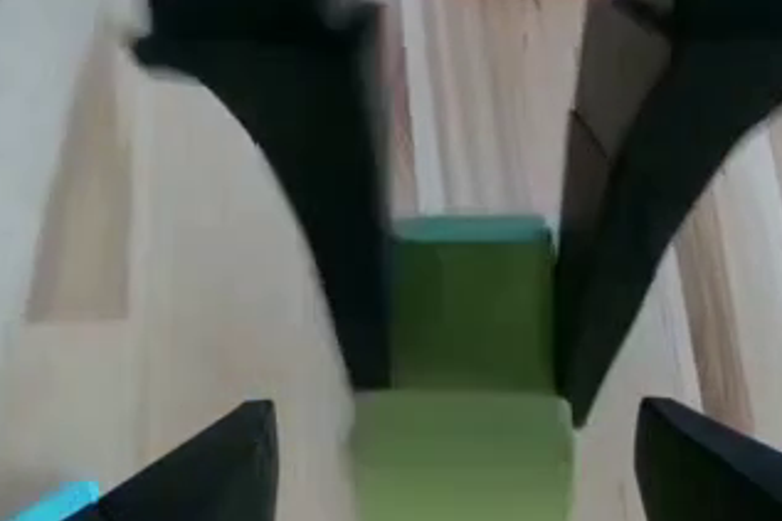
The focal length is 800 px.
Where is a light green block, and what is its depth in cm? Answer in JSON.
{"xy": [460, 453], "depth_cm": 10.8}
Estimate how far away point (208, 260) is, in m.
0.260
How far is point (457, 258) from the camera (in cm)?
14.2
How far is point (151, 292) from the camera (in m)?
0.254
